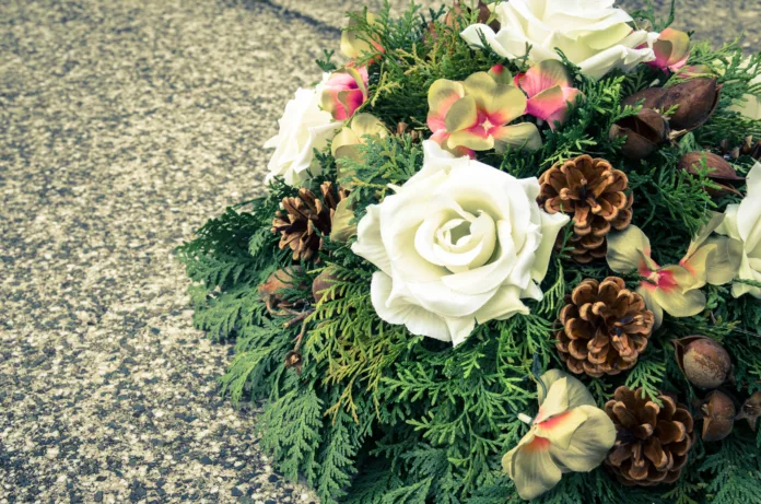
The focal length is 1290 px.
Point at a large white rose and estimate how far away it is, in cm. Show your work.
Pixel: (457, 247)
Opposite edges: (372, 286), (562, 214)
Size in the image = √((562 − 372)² + (286 − 214)²) = 203 px
Actual size ≈ 8.9 cm
Distance = focal length × actual size ÷ size in the image = 1290 × 8.9 ÷ 203 = 56.6 cm
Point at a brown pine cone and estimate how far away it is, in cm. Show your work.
Pixel: (587, 202)
Opposite edges: (570, 160), (607, 250)
Size in the image = √((607 − 570)² + (250 − 160)²) = 97 px
Actual size ≈ 4.4 cm
Distance = focal length × actual size ÷ size in the image = 1290 × 4.4 ÷ 97 = 58.5 cm
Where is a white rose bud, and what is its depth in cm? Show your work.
Pixel: (301, 137)
Opposite edges: (285, 183), (326, 73)
Size in the image = √((326 − 285)² + (183 − 73)²) = 117 px
Actual size ≈ 6.2 cm
Distance = focal length × actual size ÷ size in the image = 1290 × 6.2 ÷ 117 = 68.4 cm
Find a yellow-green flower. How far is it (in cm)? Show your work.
Pixel: (560, 436)
Opposite edges: (521, 496), (588, 390)
Size in the image = √((588 − 521)² + (496 − 390)²) = 125 px
Actual size ≈ 5.4 cm
Distance = focal length × actual size ÷ size in the image = 1290 × 5.4 ÷ 125 = 55.7 cm
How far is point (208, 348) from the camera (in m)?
0.785
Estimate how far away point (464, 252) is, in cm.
55.9
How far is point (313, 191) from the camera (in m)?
0.679
